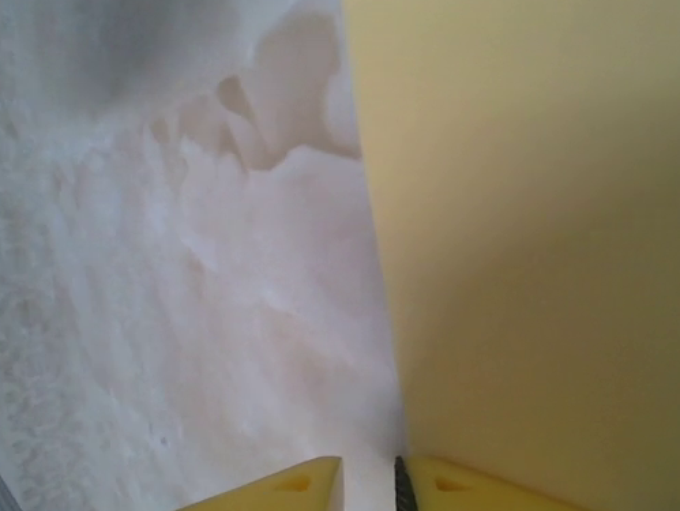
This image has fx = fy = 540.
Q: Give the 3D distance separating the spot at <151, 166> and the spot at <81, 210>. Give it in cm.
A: 6.7 cm
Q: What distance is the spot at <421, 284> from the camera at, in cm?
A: 8.5 cm
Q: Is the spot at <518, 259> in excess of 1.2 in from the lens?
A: yes
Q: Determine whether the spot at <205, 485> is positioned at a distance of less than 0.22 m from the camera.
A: yes
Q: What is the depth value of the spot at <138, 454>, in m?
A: 0.203 m
